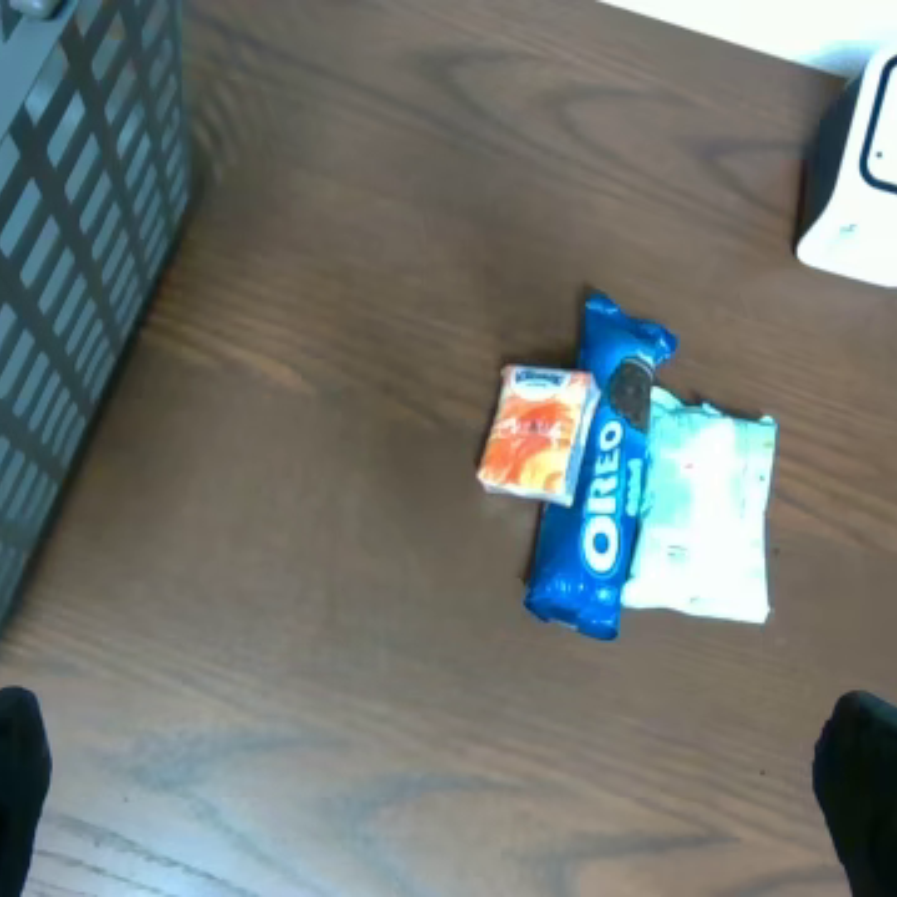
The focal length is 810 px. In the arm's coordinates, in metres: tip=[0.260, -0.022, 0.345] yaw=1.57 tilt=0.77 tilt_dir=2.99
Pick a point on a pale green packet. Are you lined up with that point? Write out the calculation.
Pale green packet: pixel (711, 449)
Going straight down, the gripper lands at: (328, 706)
Error right in the picture ~ 0.205 m
Error up in the picture ~ 0.140 m
Picture right, in the arm's axes = (cos(yaw), sin(yaw)) = (cos(1.57), sin(1.57)) = (0.001, 1.000)
Picture up, in the arm's axes = (-sin(yaw), cos(yaw)) = (-1.000, 0.001)
Move = error right * picture right + error up * picture up = 0.205 * (0.001, 1.000) + 0.140 * (-1.000, 0.001) = (-0.140, 0.205) m
New position = tip + move = (0.260, -0.022) + (-0.140, 0.205) = (0.120, 0.183) m
Length of the move = sqrt((-0.140)**2 + 0.205**2) = 0.248 m
Lined up (within 0.02 m)? 0.248 >= 0.02, so no
